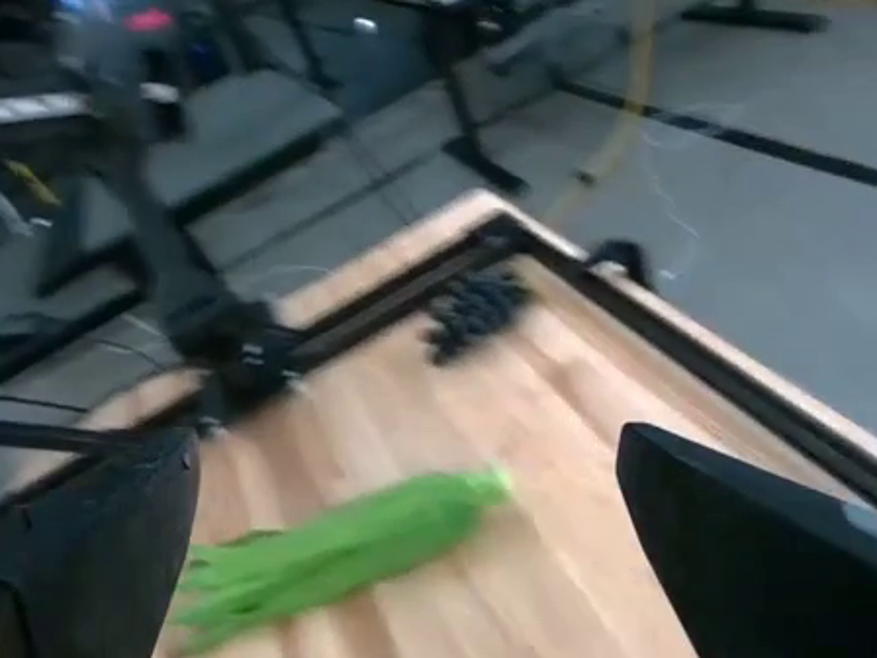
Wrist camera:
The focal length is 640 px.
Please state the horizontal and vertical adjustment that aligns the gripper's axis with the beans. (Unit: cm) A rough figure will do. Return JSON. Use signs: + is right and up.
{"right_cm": -3, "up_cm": -28}
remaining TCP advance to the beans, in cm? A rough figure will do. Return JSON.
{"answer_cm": 32}
